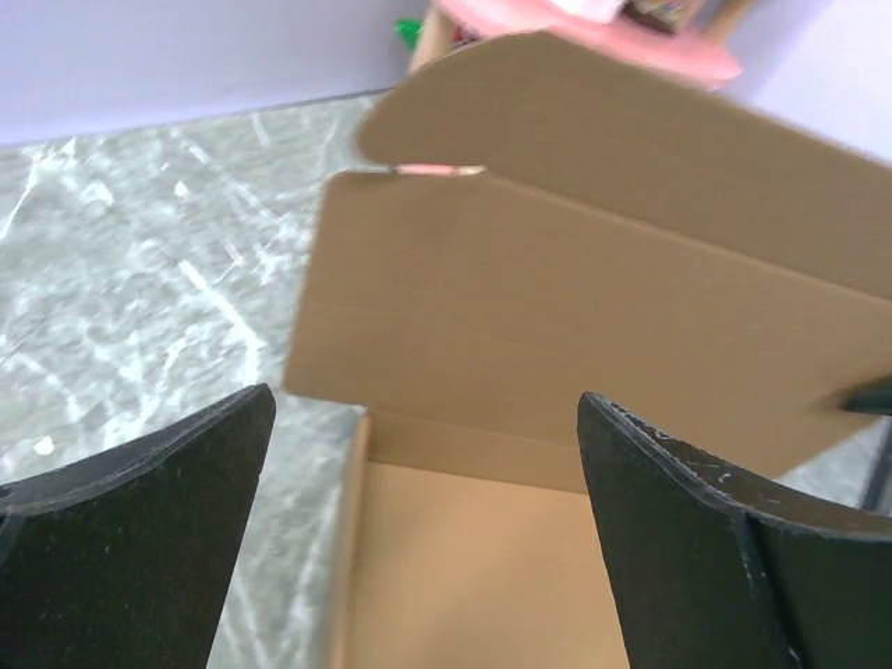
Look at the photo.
The approach-axis offset between the TCP and the box at x=658, y=250 is 10 cm.
The side-to-side move that centers the gripper on the box at x=658, y=250 is 10 cm to the right.
